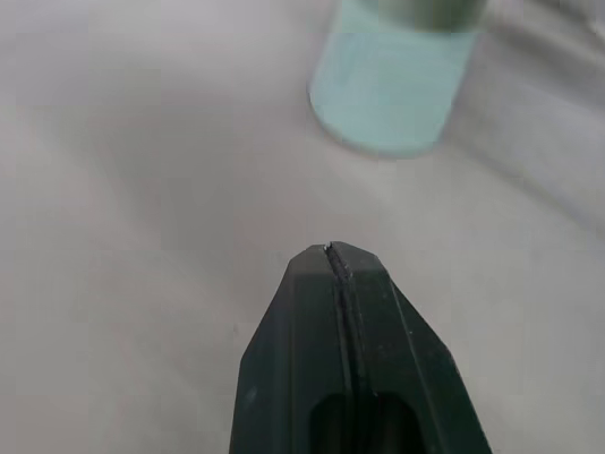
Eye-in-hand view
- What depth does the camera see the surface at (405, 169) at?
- 0.237 metres
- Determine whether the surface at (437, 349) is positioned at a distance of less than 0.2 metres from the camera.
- Yes
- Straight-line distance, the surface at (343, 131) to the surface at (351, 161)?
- 0.018 metres
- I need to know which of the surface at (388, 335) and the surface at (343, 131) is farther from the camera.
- The surface at (343, 131)
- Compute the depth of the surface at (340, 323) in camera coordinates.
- 0.066 metres
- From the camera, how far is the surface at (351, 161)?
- 0.234 metres
